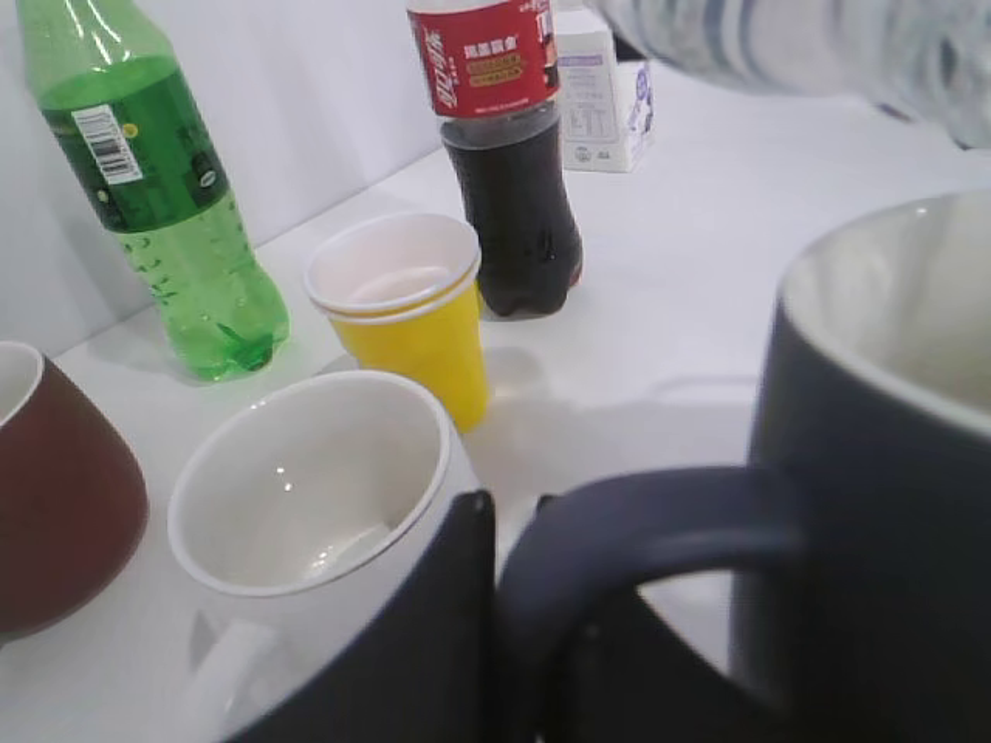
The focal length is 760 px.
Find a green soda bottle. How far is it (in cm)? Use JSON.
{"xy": [157, 186], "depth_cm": 34.3}
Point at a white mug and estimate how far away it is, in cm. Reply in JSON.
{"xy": [302, 488], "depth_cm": 25.9}
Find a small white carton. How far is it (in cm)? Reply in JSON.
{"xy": [601, 107], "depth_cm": 50.8}
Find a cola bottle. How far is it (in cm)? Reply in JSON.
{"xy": [505, 157], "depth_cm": 35.9}
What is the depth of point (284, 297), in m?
0.471
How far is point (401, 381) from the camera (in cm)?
24.7
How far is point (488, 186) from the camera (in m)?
0.369
